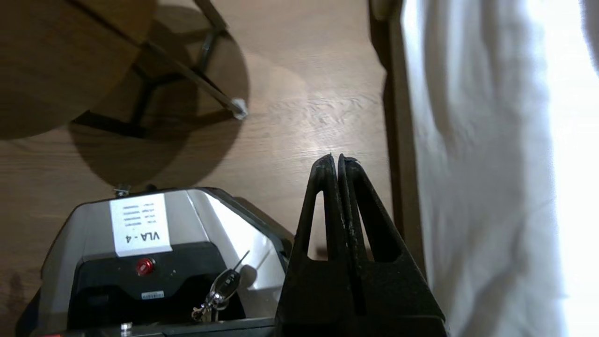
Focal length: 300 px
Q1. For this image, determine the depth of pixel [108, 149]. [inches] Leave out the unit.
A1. 31.7

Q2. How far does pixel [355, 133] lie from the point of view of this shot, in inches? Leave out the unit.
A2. 28.4

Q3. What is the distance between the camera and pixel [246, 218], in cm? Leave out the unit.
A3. 51.5

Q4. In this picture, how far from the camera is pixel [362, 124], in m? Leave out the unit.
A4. 0.720

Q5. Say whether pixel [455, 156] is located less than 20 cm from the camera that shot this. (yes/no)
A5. No.

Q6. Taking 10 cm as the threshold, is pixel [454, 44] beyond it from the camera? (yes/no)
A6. Yes.

